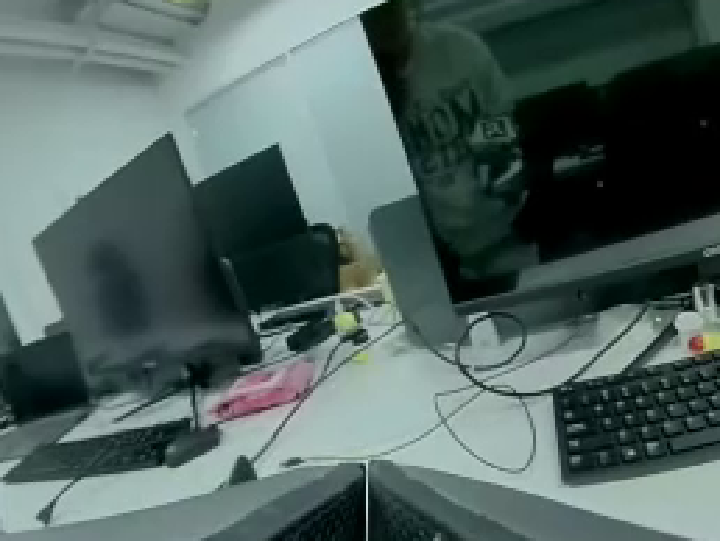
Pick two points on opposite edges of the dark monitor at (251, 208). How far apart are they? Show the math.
True size ≈ 21.2 cm
Endpoints: (234, 165), (266, 245)
Size in the image = √((266 - 234)² + (245 - 165)²) = 86 px
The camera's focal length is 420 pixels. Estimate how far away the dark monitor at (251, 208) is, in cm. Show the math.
Depth = focal length × true size / size in the image = 420 × 21.2 / 86 = 103.5 cm
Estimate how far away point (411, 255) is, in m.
0.626
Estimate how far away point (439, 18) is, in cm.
39.7
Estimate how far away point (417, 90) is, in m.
0.427
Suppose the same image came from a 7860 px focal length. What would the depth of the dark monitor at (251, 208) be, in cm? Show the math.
Depth = focal length × true size / size in the image = 7860 × 21.2 / 86 = 1937.6 cm
